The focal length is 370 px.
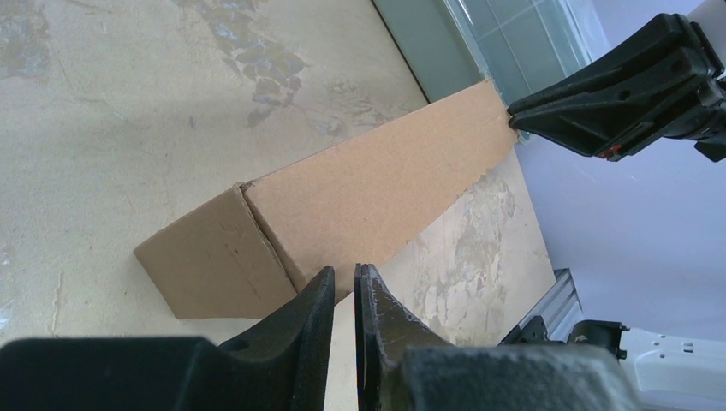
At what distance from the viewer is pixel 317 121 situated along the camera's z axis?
0.414m

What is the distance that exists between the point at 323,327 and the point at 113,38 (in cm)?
31.3

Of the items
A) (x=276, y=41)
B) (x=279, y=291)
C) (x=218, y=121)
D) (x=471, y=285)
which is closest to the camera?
(x=279, y=291)

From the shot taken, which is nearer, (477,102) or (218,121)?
(477,102)

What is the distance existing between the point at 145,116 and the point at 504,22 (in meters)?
0.411

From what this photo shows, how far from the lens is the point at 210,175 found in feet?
1.042

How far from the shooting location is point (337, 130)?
0.431 metres

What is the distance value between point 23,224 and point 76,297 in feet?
0.182

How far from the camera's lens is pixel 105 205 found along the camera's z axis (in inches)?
10.28

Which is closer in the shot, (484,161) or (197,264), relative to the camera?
(197,264)

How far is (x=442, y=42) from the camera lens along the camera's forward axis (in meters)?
0.494

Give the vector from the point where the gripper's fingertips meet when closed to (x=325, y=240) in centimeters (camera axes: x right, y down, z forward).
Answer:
(-1.0, -1.1, 0.6)

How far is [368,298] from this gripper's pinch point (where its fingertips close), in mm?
40

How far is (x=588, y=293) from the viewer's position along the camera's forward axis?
774 millimetres

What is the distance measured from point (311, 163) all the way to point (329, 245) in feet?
0.121

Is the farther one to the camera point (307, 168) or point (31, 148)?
point (31, 148)

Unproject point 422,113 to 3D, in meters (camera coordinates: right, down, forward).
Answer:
(0.033, -0.059, 0.227)

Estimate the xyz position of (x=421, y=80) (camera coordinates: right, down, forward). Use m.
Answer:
(0.080, -0.193, 0.556)

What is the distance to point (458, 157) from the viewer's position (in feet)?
0.774

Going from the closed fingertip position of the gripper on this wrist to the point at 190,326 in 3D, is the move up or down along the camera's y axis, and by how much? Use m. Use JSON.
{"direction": "down", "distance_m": 0.066}

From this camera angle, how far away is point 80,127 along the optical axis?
0.261m

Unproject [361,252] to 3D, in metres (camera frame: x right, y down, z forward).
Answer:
(-0.003, 0.019, 0.164)

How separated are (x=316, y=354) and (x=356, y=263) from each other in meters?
0.069

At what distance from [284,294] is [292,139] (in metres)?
0.261

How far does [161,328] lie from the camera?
26.7cm

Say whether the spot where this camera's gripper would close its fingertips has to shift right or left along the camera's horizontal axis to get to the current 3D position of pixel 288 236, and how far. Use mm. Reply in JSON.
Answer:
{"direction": "left", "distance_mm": 23}

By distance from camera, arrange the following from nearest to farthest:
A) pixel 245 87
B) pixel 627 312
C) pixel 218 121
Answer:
pixel 218 121 → pixel 245 87 → pixel 627 312
